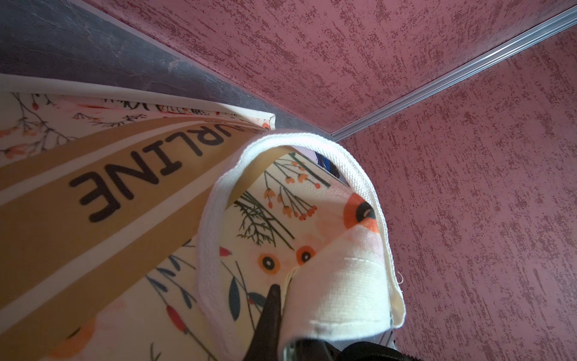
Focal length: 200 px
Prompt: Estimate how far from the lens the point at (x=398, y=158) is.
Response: Approximately 80.2 cm

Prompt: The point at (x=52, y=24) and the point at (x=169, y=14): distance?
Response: Approximately 15.4 cm

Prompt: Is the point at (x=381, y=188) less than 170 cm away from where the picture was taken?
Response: Yes

